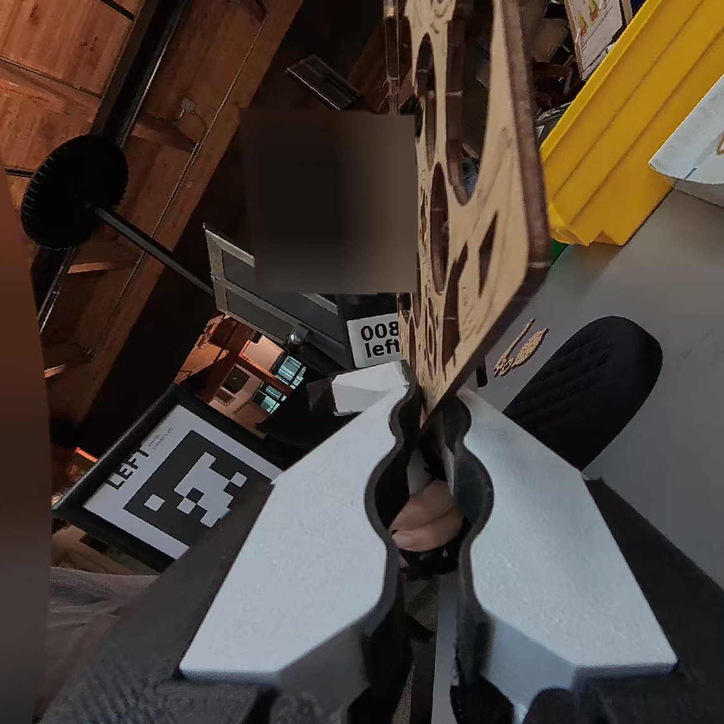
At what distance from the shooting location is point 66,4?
3628 mm

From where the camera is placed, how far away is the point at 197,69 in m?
5.112

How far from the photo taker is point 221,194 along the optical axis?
17.838ft

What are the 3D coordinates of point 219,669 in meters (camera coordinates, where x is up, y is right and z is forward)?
(-0.040, -0.017, 0.063)

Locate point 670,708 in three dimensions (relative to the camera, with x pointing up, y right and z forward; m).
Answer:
(-0.041, 0.036, 0.050)

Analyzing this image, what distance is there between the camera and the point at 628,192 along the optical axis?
1.374ft

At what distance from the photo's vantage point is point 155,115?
16.631ft

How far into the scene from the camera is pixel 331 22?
4850mm

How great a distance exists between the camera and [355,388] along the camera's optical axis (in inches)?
7.40

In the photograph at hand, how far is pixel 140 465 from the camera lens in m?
0.775

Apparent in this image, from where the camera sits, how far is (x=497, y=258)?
0.069 meters

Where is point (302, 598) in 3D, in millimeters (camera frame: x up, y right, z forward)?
(-35, -8, 71)
